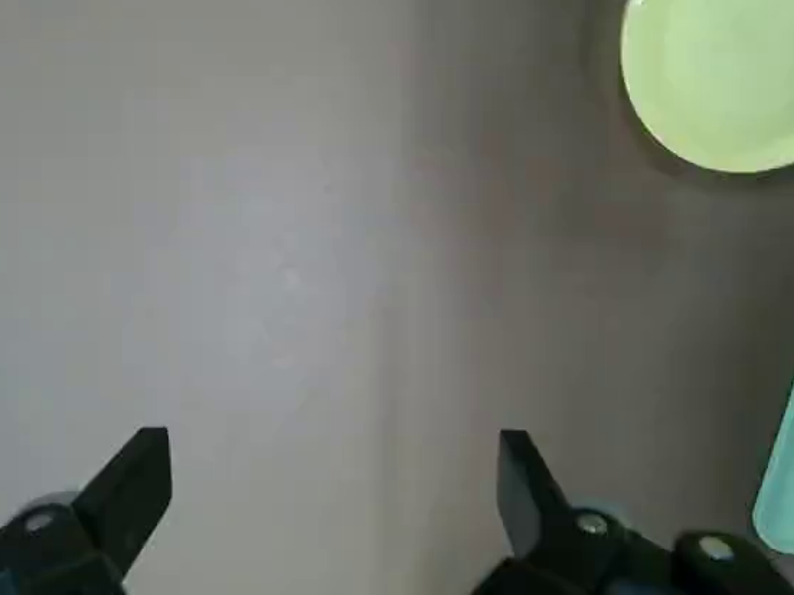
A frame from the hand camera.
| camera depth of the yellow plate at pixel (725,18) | 385 mm |
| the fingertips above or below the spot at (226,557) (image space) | above |
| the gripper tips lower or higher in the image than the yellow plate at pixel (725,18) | lower |
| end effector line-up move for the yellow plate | right 253 mm, then up 186 mm |
